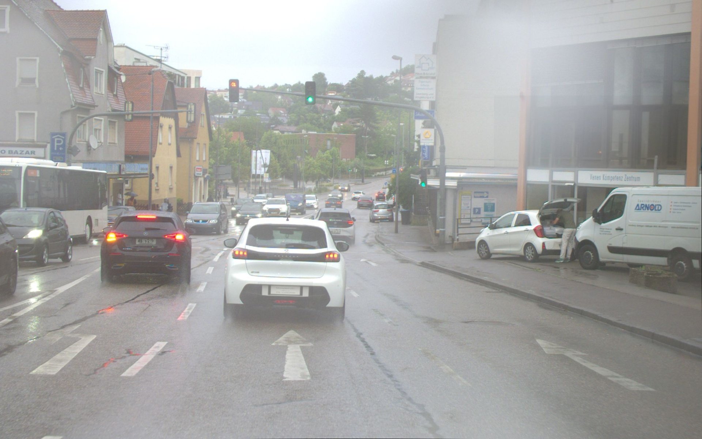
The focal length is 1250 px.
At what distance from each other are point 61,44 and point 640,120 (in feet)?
130

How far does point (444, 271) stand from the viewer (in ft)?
109

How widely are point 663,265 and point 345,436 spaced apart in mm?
23993

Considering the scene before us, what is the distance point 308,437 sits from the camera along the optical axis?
8.49 meters

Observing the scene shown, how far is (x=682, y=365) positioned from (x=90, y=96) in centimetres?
5696

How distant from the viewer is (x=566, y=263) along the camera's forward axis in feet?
115

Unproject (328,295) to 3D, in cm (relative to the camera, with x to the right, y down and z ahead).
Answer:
(-26, 104, 1637)

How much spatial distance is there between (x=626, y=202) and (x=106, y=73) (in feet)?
148

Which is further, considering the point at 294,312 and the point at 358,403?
the point at 294,312

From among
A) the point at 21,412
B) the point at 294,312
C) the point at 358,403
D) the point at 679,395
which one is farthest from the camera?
the point at 294,312

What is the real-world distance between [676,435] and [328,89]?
45.0m

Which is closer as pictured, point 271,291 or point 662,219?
point 271,291

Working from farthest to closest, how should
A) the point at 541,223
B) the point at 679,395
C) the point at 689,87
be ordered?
1. the point at 689,87
2. the point at 541,223
3. the point at 679,395

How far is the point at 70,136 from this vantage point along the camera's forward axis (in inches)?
2361

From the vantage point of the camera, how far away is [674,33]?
3507 centimetres

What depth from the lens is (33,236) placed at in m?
31.0

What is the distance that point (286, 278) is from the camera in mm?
16392

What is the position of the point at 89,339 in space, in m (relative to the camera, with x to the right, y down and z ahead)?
(-2.96, 1.41, 14.30)

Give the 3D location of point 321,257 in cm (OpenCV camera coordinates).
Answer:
(-35, 56, 1646)

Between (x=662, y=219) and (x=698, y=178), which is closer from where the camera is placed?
(x=662, y=219)

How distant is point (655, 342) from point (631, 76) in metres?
22.0

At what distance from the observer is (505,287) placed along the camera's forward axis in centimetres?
2751

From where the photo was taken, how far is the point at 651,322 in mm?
18420
